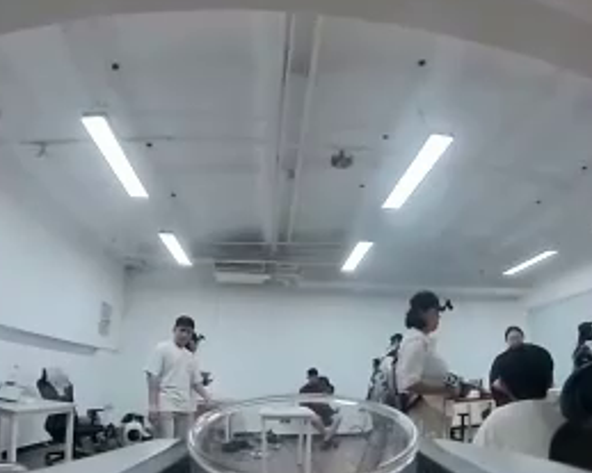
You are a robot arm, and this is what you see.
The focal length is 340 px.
Query: Does the camera see the point at (300, 323) at a greater distance than the point at (481, 87)?
1: Yes
2: No
Result: 1
Query: Please tell me the depth of the point at (17, 387) as seen from the camera.
1: 252 cm
2: 128 cm
Result: 1
Query: Tell me the distance from the viewpoint to the point at (373, 197).
1: 479 cm
2: 308 cm
3: 198 cm
Result: 1
Query: please estimate depth for the point at (536, 113)
1: 315 cm
2: 551 cm
Result: 1
Query: Find the distance between the point at (481, 87) and the point at (300, 323).
1: 454 cm
2: 118 cm
3: 231 cm
Result: 1
Query: What's the range from the camera to the point at (248, 131)?
1: 184 cm
2: 617 cm
3: 337 cm
Result: 3
